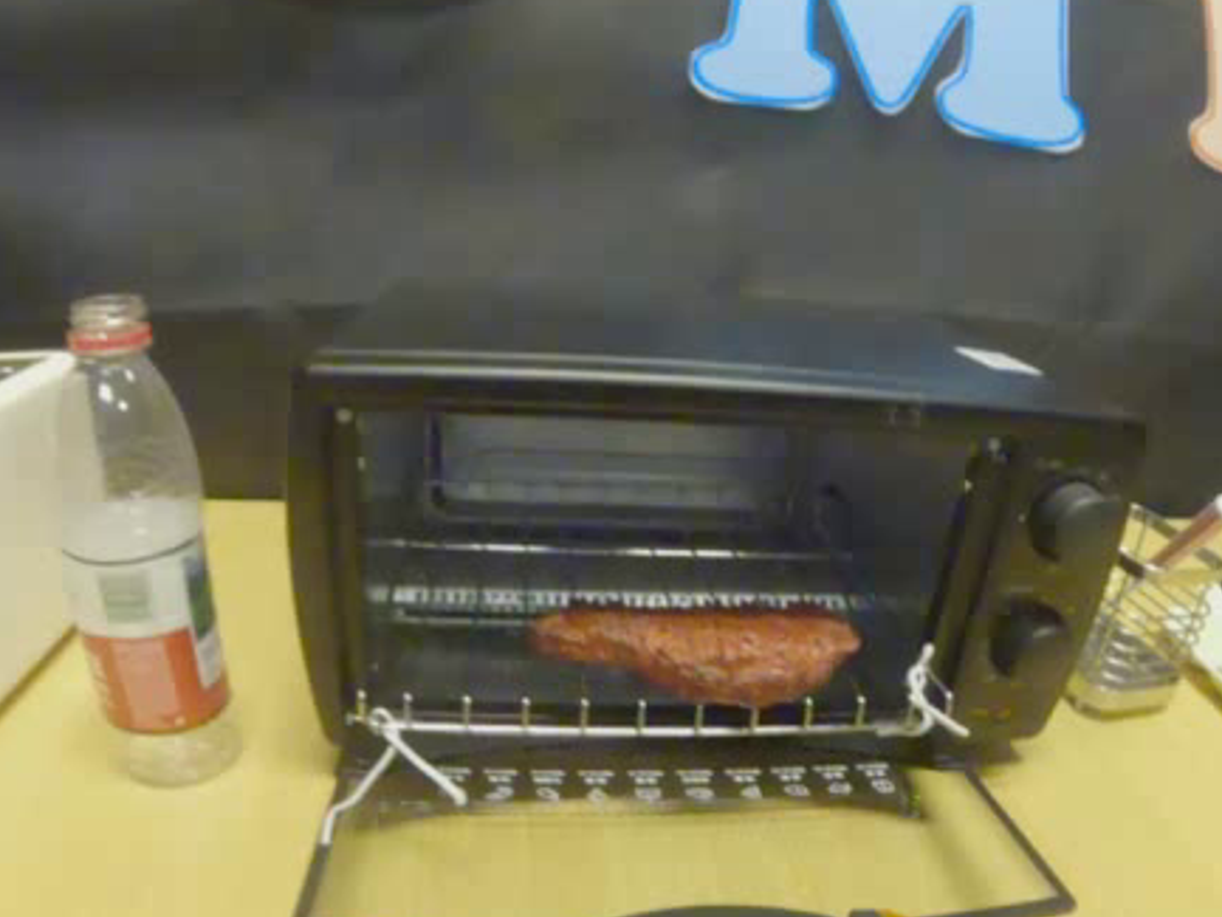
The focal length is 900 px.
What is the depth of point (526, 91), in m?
0.60
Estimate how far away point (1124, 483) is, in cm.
34.8
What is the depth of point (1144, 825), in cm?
36.3
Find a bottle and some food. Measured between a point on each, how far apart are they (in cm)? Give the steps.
Bottle: pixel (134, 472), depth ≈ 32.3 cm
Food: pixel (723, 656), depth ≈ 38.8 cm
Difference in the image plane ≈ 25.4 cm
Depth difference = 38.8 − 32.3 = 6.5 cm
Total distance = √(difference in the image plane² + depth difference²) = √(25.4² + 6.5²) = 26.2 cm
